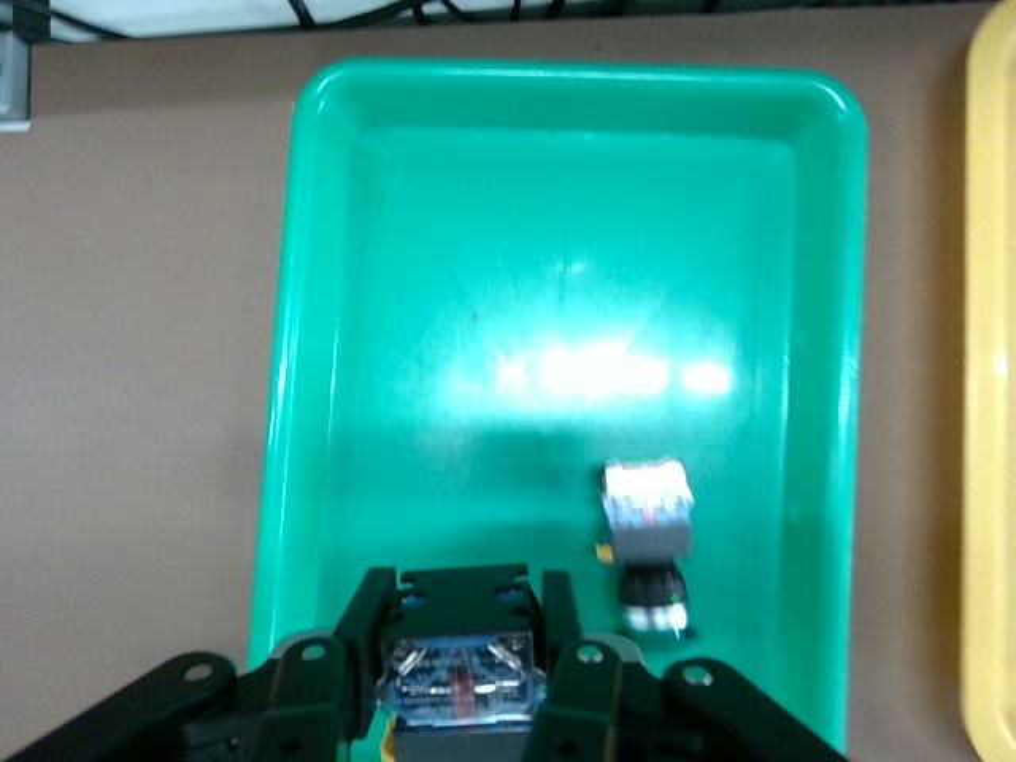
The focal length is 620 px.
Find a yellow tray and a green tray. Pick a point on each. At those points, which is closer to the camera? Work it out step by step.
Yellow tray: at (989, 448), depth: about 24.6 cm
Green tray: at (559, 269), depth: about 28.9 cm
Depths: 24.6 < 28.9
Closer to the camera: yellow tray
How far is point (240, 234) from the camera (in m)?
0.30
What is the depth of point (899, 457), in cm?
27.4
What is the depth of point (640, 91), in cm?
27.1
